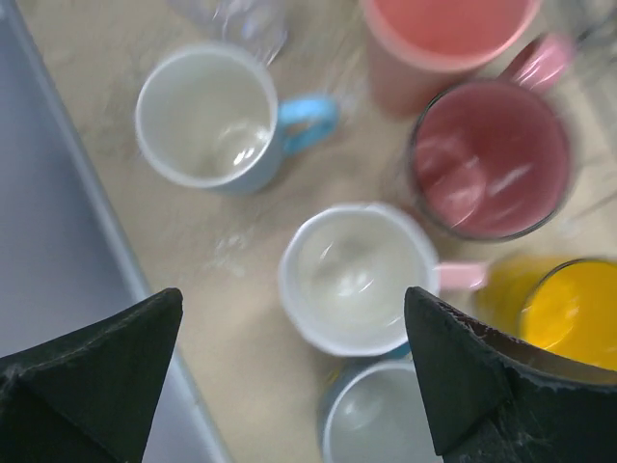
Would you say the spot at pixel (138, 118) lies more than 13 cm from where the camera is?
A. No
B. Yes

B.

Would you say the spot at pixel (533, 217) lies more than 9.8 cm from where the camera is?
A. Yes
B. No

A.

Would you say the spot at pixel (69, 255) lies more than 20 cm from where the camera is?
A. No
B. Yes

B.

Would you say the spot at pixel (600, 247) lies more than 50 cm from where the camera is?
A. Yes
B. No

B.

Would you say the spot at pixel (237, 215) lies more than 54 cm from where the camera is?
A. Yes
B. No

B.

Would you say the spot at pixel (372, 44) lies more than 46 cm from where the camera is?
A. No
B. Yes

A.

